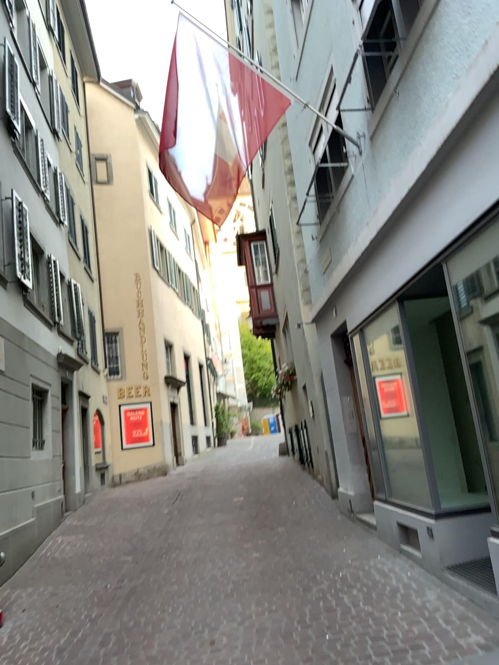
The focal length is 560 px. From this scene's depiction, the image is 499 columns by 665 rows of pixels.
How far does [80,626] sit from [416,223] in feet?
13.9

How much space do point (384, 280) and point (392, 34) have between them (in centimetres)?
195

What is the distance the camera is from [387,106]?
15.4 feet

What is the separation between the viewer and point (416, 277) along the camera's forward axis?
423cm

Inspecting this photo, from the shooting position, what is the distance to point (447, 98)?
3.31 meters

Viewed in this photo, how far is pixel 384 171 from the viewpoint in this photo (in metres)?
4.65

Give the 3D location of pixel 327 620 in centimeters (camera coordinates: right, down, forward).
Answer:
(55, 207, 398)

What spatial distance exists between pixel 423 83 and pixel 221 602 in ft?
14.1

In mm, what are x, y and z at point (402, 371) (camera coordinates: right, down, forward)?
(1346, 361, 4926)

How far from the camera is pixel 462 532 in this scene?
445 centimetres

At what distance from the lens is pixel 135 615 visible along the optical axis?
4.66m

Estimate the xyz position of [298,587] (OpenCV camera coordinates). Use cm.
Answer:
(41, 217, 472)

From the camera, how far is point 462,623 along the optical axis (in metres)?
3.57

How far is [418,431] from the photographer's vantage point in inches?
183

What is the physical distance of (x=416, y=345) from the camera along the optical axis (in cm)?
471
